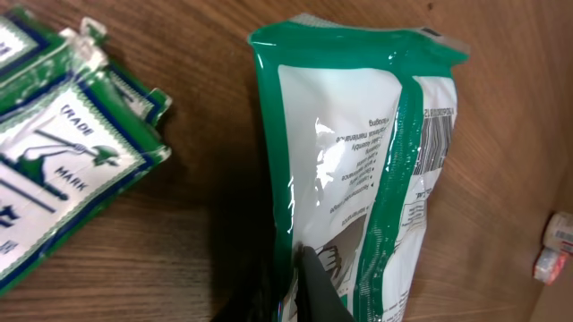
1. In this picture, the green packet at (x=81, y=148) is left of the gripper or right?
Left.
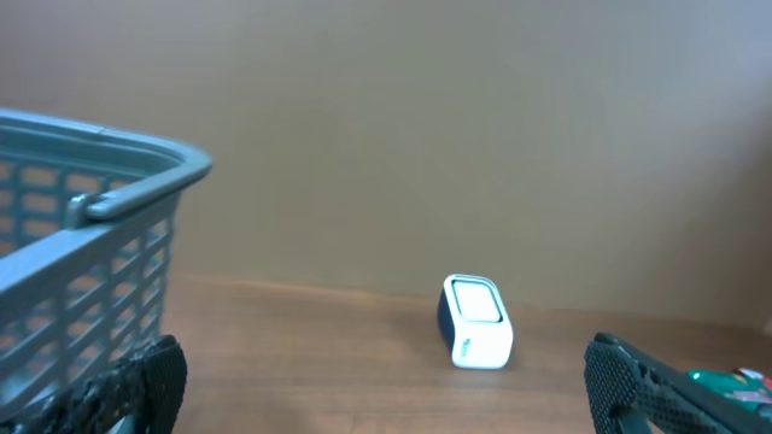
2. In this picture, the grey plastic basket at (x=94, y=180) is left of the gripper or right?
Left.
